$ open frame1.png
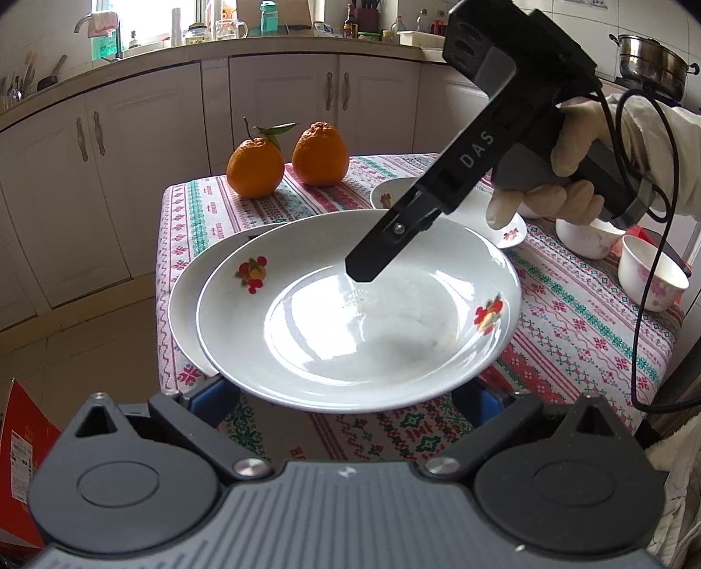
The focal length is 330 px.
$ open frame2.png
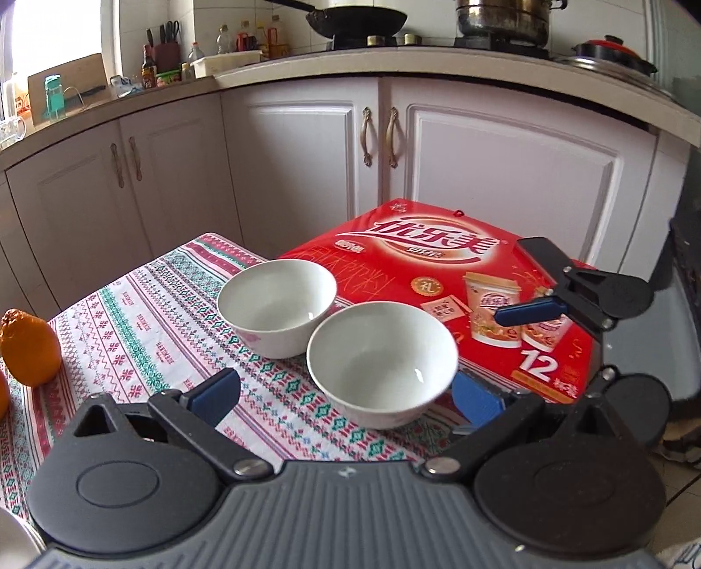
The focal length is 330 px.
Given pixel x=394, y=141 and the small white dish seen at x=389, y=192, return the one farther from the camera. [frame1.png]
Pixel x=394, y=141
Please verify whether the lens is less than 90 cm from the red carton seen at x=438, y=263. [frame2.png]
Yes
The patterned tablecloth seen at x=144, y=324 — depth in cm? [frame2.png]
33.5 cm
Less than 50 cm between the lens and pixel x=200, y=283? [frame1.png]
Yes
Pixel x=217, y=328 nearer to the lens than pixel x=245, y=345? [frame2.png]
No
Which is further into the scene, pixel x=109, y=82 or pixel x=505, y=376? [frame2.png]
Pixel x=109, y=82
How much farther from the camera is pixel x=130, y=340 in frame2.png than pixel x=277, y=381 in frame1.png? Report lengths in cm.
17.7 cm
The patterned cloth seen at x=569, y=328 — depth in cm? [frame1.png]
24.3 cm
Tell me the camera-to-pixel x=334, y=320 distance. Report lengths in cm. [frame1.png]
18.5 cm
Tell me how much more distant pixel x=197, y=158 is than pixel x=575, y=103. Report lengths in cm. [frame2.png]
56.3 cm
